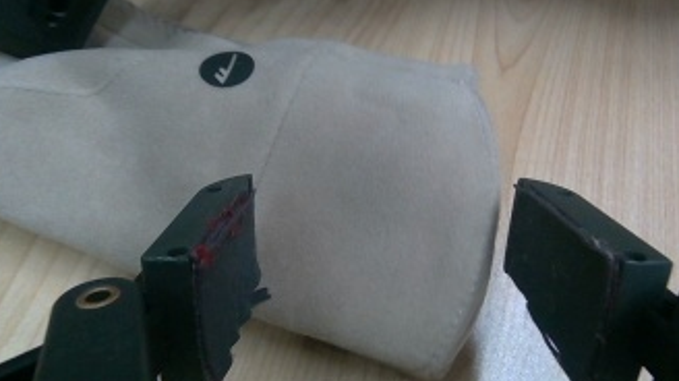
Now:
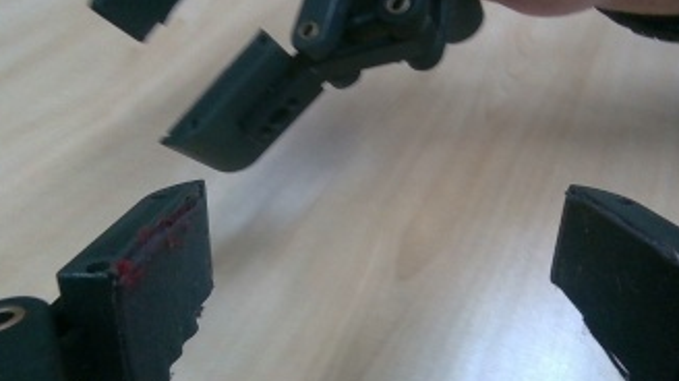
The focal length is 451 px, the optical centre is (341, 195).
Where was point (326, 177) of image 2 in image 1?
hidden
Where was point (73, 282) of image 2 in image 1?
on the gripper
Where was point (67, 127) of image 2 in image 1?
out of view
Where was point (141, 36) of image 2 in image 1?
moved
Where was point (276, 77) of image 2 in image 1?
moved
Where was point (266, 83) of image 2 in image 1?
moved
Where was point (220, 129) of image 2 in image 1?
moved
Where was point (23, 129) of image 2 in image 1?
out of view
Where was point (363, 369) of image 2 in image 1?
out of view
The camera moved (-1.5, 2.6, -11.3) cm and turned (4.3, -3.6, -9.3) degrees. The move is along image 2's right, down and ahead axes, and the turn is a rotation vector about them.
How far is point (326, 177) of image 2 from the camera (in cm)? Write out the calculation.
Match in image 1: hidden, so can't triangulate
Depth by eye ≈ 24.5 cm
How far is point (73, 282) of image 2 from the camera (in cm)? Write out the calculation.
Match in image 1: it moves with the camera, so can't triangulate
Depth by eye ≈ 6.3 cm
